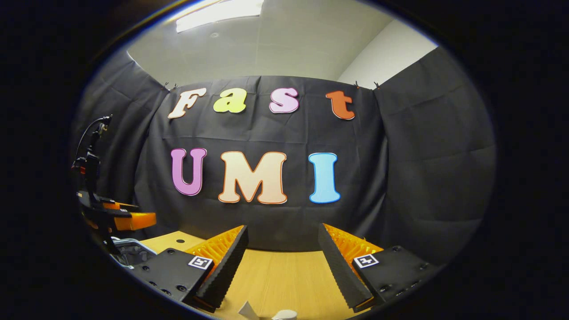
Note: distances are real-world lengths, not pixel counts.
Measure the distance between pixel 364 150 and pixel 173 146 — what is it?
1292mm

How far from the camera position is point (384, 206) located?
2.569 ft

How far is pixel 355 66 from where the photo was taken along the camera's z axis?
4.979 ft

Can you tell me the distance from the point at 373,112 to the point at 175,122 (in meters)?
1.534

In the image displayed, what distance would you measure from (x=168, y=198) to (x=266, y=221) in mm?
672

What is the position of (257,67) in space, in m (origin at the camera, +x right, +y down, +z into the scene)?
(-0.482, -1.930, 1.956)

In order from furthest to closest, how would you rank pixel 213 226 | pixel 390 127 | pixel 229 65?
1. pixel 229 65
2. pixel 390 127
3. pixel 213 226

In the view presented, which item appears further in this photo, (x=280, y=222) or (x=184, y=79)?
(x=184, y=79)

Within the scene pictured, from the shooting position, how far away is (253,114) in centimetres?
85.6

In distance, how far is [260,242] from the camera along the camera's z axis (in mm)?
684

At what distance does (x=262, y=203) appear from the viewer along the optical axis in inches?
29.14

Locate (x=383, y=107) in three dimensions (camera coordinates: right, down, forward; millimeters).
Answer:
(821, -530, 887)

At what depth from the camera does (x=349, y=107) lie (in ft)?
3.033

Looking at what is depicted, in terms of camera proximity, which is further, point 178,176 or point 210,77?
point 210,77

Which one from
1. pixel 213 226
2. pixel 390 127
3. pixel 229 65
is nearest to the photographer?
pixel 213 226

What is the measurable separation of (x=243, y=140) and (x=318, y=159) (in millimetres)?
458

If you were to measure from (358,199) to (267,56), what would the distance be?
8.293ft

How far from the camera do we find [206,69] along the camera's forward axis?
1.776 metres

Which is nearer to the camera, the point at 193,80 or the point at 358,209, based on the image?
the point at 358,209

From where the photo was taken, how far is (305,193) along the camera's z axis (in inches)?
30.32

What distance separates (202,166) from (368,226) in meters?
1.156

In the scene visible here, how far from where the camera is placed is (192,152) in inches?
29.07

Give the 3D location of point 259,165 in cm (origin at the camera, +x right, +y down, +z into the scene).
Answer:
(-14.2, 1.3, 78.8)
